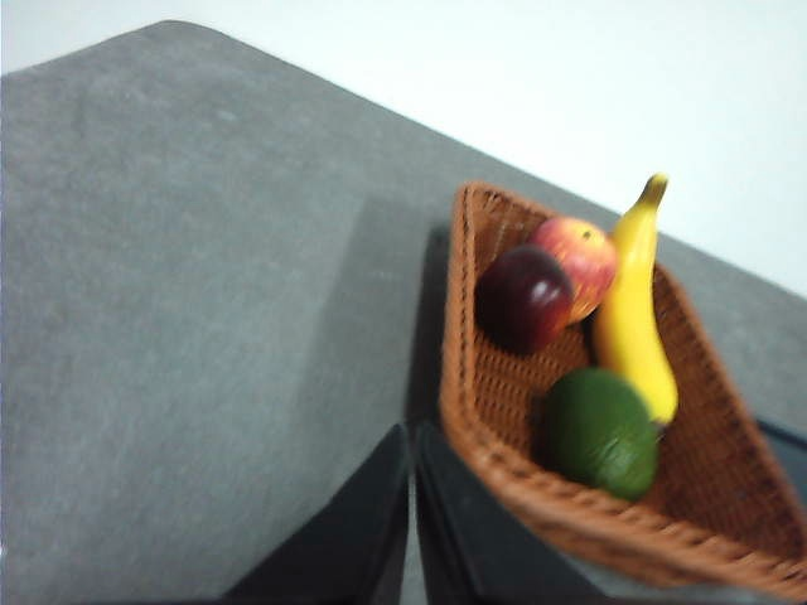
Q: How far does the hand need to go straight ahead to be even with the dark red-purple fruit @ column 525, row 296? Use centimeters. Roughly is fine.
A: 23 centimeters along the approach axis.
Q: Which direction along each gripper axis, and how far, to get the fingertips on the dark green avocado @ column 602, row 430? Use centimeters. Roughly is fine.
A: It's 9 centimeters right, 8 centimeters down and 13 centimeters forward in the gripper's frame.
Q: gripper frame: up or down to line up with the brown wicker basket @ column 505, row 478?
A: Shift down.
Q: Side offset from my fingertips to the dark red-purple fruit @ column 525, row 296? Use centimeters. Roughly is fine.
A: 7 centimeters right, approximately.
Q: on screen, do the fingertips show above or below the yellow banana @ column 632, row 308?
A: In the 2D image, the fingertips are below the yellow banana @ column 632, row 308.
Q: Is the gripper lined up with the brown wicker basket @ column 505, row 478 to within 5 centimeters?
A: No.
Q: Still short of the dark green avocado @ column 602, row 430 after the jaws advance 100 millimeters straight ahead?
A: Yes.
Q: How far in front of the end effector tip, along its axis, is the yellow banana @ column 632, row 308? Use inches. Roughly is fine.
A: 11 inches ahead.
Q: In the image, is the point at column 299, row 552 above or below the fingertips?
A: In the image, the point at column 299, row 552 is below the fingertips.
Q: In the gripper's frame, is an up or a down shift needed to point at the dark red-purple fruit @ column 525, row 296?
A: It's down in the gripper's frame.
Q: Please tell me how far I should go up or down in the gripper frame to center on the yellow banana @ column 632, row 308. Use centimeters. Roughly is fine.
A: In the tool frame, the vertical correction needed to align with the yellow banana @ column 632, row 308 is 7 centimeters down.
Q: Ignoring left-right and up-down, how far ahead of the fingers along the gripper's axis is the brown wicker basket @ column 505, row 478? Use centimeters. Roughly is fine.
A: Around 8 centimeters to go.
